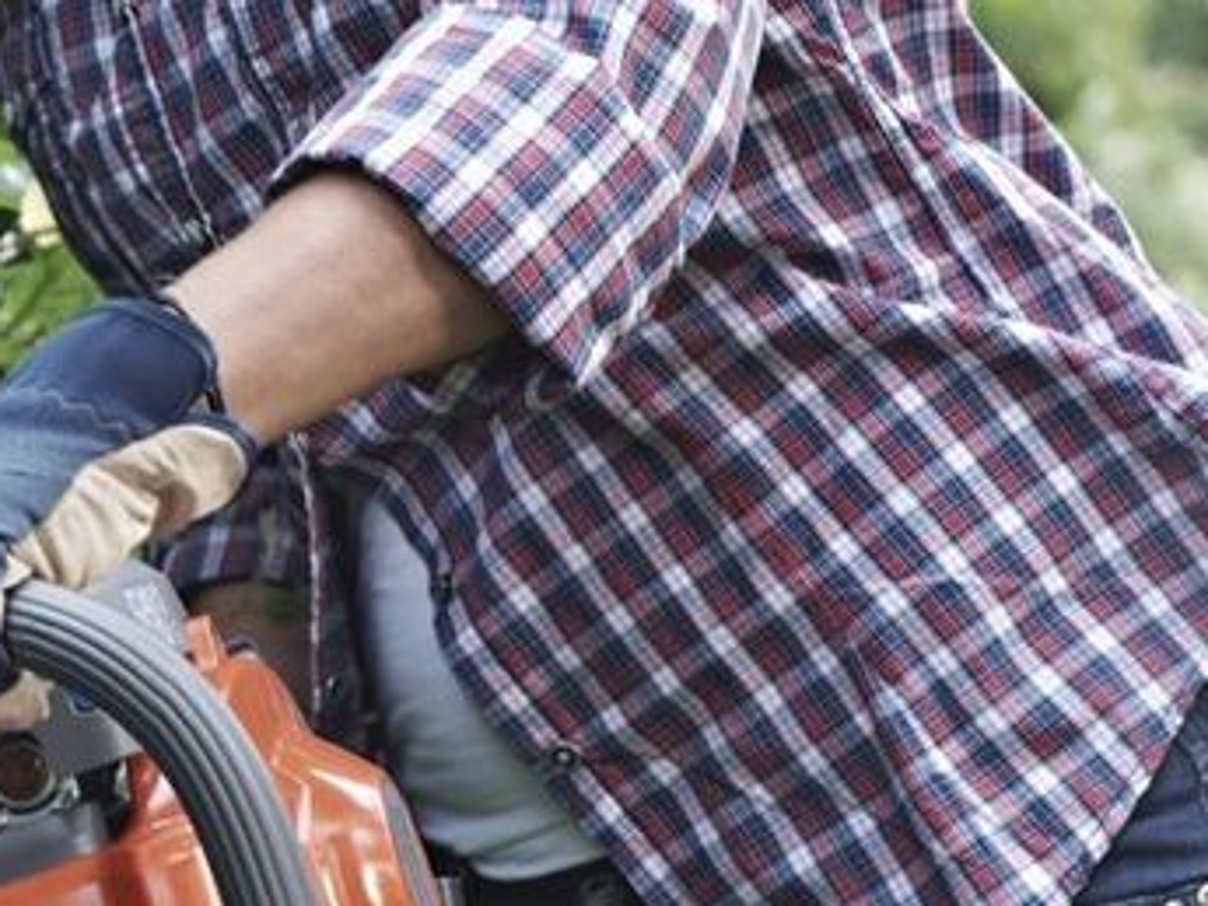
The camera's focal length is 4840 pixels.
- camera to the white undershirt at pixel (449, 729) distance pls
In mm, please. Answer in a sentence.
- From the viewpoint of this photo, the white undershirt at pixel (449, 729) is 1779 millimetres away.
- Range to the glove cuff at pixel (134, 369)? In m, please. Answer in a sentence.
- From the lens, the glove cuff at pixel (134, 369) is about 1.516 metres away.
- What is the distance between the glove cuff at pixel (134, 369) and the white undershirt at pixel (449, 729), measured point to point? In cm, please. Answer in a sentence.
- The segment joining the glove cuff at pixel (134, 369) and the white undershirt at pixel (449, 729) has a length of 30.4 centimetres.
